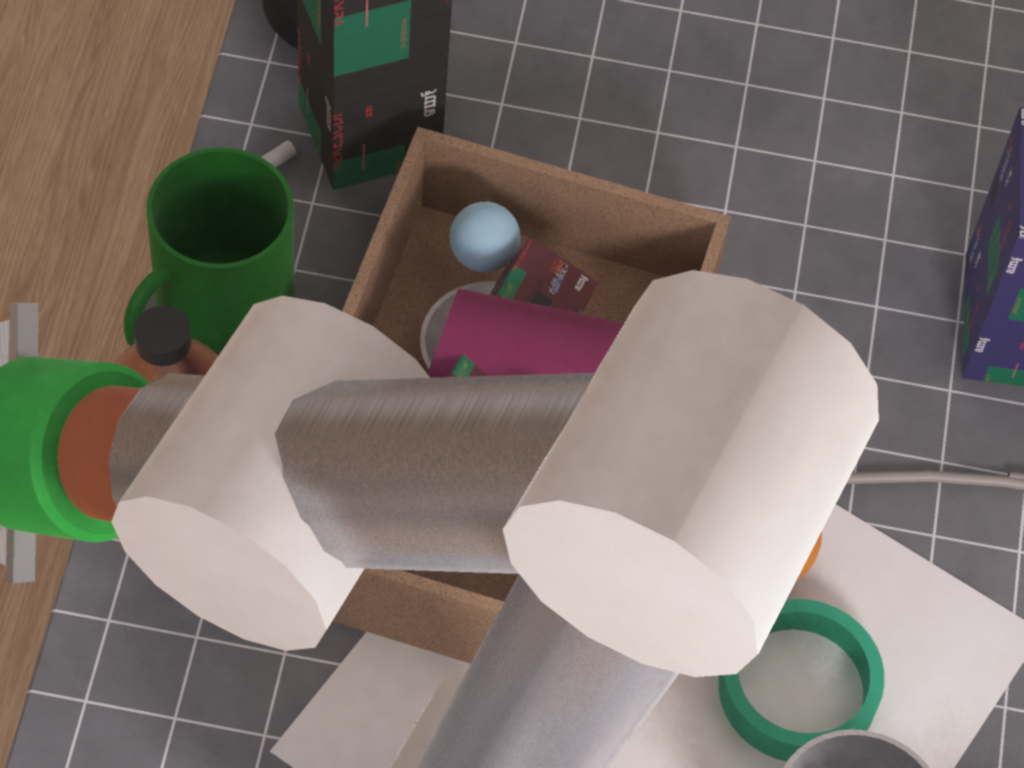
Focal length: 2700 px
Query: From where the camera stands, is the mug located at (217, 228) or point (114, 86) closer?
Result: the mug located at (217, 228)
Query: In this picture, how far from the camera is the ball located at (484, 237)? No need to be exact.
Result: 5 feet
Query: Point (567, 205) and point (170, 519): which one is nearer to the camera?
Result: point (170, 519)
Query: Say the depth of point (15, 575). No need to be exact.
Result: 4 feet
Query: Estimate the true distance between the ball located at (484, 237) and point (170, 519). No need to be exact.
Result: 2 feet
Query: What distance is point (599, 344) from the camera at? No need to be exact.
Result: 5 feet
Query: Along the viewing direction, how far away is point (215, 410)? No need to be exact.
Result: 4 feet
